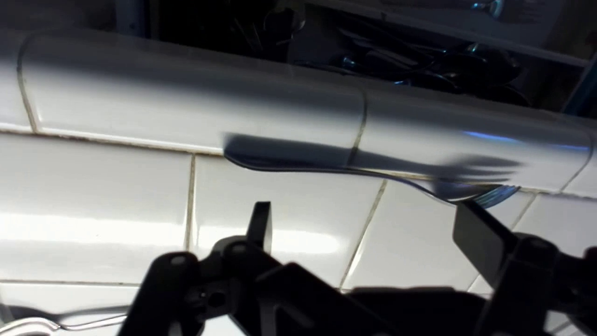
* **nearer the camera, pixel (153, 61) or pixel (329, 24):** pixel (153, 61)
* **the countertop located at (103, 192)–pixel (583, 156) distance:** 0.284 m
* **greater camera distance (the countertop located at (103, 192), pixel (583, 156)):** pixel (583, 156)
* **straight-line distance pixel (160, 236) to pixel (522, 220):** 0.241 m
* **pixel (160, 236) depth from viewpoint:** 0.204 m
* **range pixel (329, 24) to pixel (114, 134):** 0.222 m
